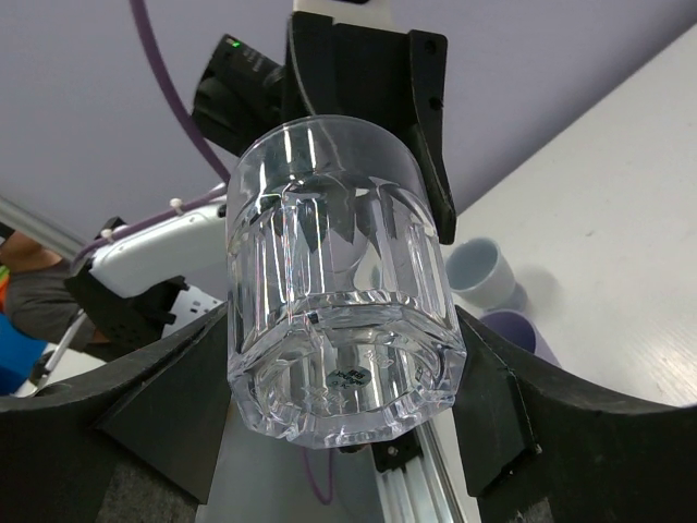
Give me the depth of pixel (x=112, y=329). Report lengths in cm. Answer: 46.1 cm
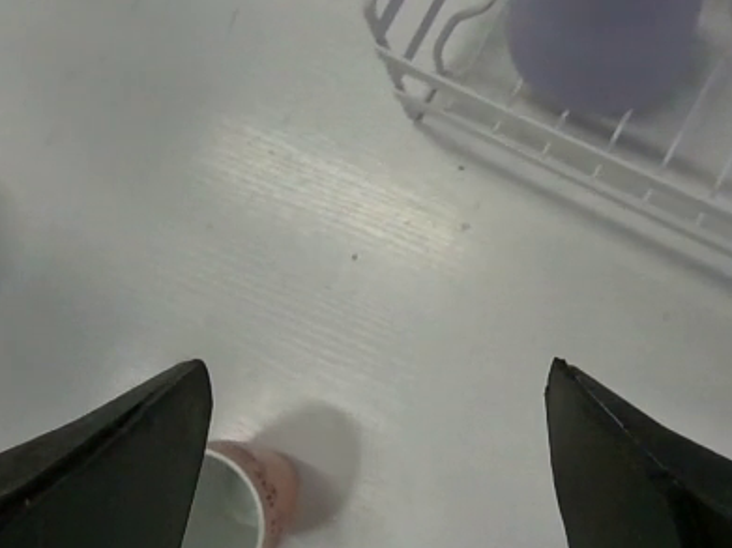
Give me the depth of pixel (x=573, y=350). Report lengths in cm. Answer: 38.1 cm
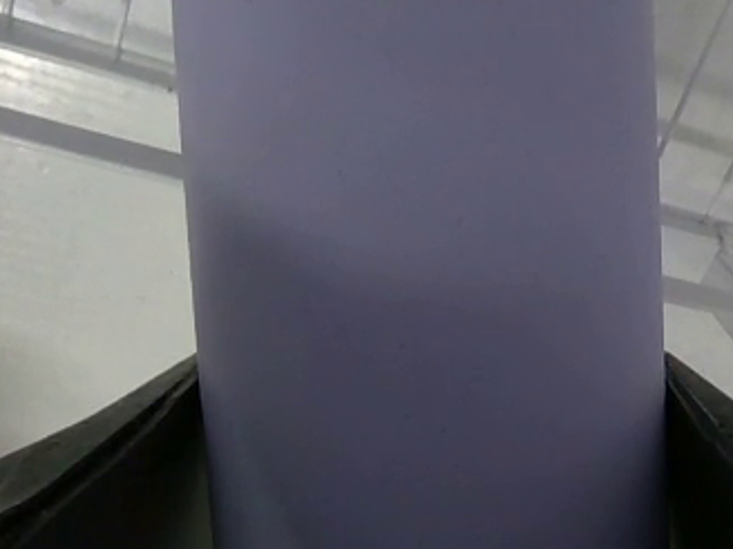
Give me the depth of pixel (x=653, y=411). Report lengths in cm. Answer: 11.0 cm
